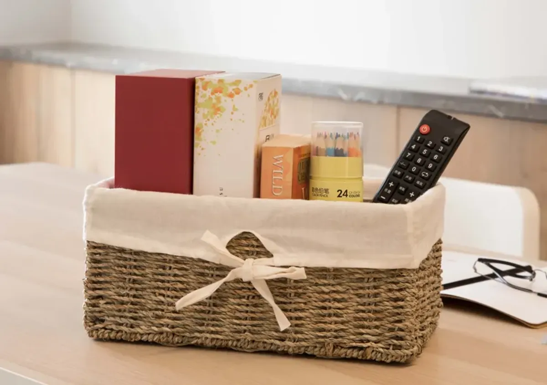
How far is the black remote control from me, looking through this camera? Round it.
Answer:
approx. 4 feet
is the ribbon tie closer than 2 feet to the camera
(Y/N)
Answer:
N
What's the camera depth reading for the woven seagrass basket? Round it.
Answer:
approx. 4 feet
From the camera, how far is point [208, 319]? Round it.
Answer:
approx. 4 feet
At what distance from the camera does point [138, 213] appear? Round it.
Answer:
approx. 4 feet
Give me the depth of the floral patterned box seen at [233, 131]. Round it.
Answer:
approx. 4 feet
